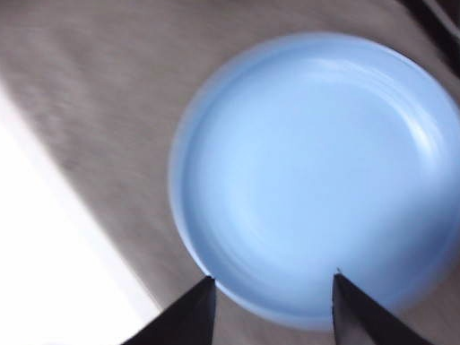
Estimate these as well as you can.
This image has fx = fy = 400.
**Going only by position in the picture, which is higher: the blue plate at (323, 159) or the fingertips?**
the blue plate at (323, 159)

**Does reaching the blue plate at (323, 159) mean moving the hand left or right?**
right

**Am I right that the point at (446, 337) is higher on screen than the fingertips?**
no

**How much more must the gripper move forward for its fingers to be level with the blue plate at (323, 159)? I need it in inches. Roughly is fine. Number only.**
7

